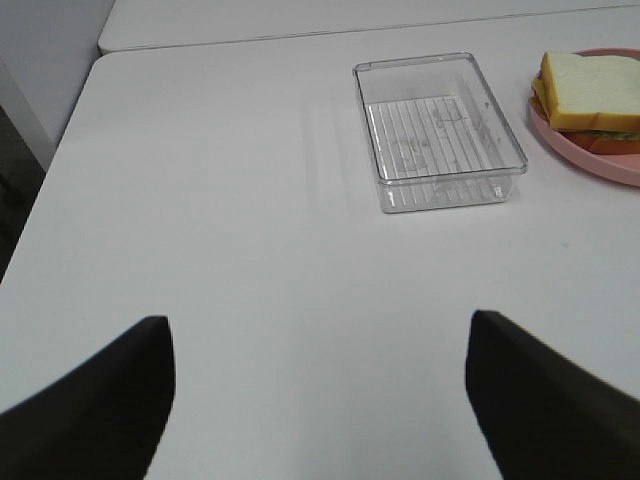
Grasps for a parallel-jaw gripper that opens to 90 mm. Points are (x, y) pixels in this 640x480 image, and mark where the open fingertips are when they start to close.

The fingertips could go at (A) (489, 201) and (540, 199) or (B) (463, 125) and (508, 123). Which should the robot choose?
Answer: B

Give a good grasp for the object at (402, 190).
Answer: [[466, 138], [515, 129]]

